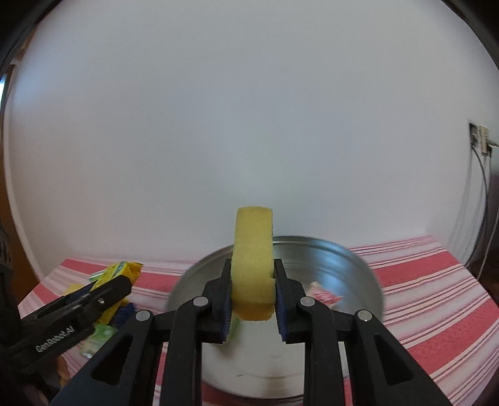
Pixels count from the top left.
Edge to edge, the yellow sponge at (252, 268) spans 0.02m.
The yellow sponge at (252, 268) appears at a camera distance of 0.10m.
